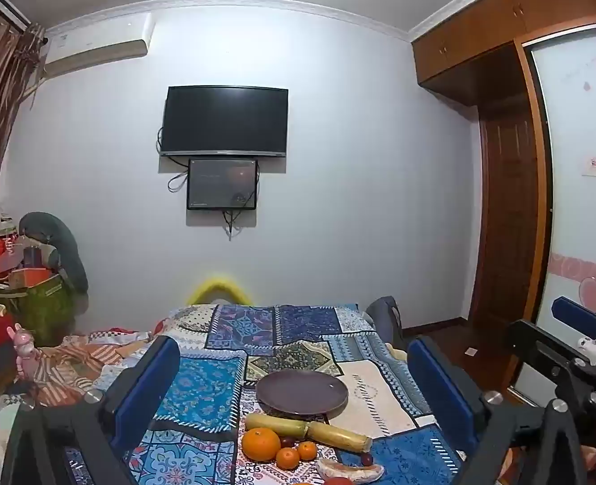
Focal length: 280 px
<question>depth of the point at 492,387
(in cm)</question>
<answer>Roughly 121.9 centimeters.</answer>
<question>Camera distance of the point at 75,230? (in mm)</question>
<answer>The camera is 1292 millimeters from the point at 75,230.</answer>
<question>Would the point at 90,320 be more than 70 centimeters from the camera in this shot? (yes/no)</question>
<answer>Yes</answer>
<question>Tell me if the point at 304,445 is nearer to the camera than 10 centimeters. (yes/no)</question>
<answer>No</answer>
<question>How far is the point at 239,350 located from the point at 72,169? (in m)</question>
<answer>It's about 1.566 meters.</answer>
